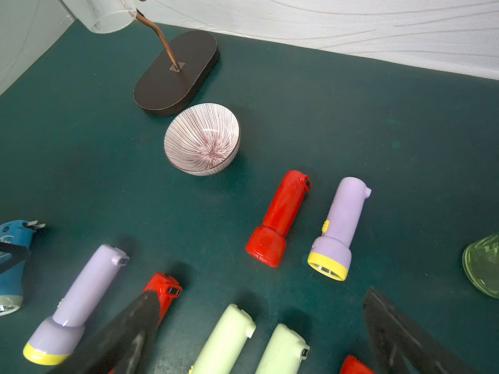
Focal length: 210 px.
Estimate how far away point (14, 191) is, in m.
0.374
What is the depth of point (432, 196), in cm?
29.7
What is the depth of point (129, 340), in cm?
7.0
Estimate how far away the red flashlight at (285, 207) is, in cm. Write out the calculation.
Actual size ≈ 12.2 cm
Endpoints: (259, 260), (303, 173)
Size in pixels = √((303 − 259)² + (260 − 173)²) = 97 px
Depth = focal length × actual size ÷ size in pixels = 210 × 12.2 ÷ 97 = 26.4 cm
